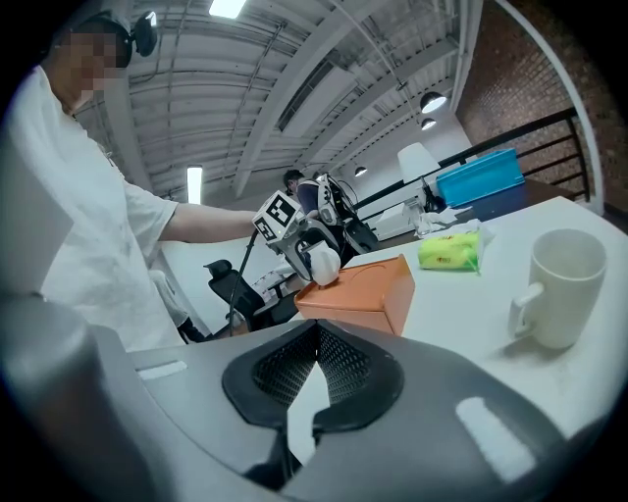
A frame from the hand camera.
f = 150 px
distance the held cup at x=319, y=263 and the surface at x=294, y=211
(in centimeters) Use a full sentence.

A string stretched from the held cup at x=319, y=263 to the surface at x=294, y=211 would measure 12.5 centimeters.

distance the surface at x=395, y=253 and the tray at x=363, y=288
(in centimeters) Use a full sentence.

A string stretched from the surface at x=395, y=253 to the tray at x=363, y=288 would measure 29.9 centimeters.

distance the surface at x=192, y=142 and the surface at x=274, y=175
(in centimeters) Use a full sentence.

A string stretched from the surface at x=192, y=142 to the surface at x=274, y=175 would measure 273.0 centimeters.

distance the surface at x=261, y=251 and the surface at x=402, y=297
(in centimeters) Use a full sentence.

A string stretched from the surface at x=261, y=251 to the surface at x=402, y=297 would measure 384.6 centimeters.

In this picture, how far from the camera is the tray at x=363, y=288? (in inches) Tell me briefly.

The tray at x=363, y=288 sits 10.1 inches from the camera.

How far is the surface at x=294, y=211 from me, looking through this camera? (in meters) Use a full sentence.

In camera coordinates, the surface at x=294, y=211 has a depth of 0.312 meters.

